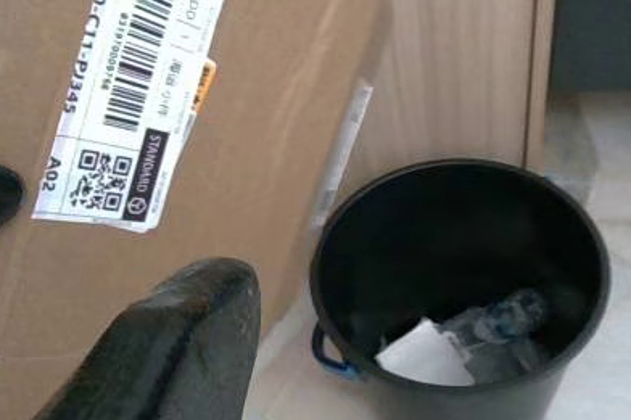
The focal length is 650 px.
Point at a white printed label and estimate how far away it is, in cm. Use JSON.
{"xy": [155, 10], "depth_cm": 21.9}
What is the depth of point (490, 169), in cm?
70.2
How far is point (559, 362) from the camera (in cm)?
56.2
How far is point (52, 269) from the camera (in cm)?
22.8
